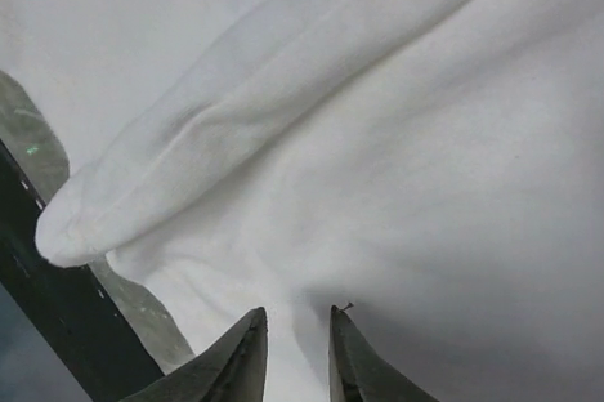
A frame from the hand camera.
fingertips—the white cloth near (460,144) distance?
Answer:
Close to 2.7 inches.
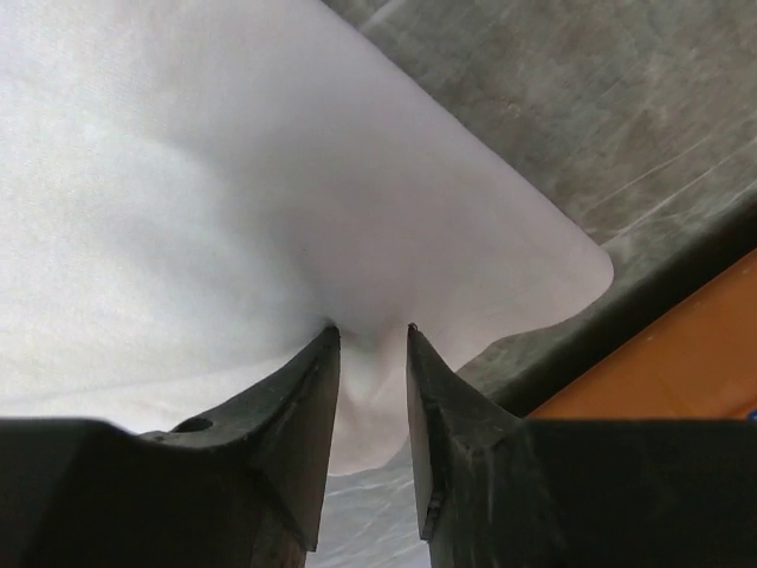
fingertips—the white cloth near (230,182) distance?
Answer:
Close to 2.7 inches.
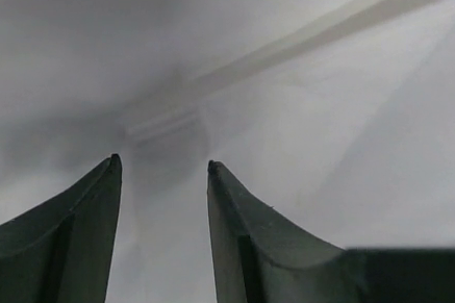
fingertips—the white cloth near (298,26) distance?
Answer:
Close to 3.0 inches.
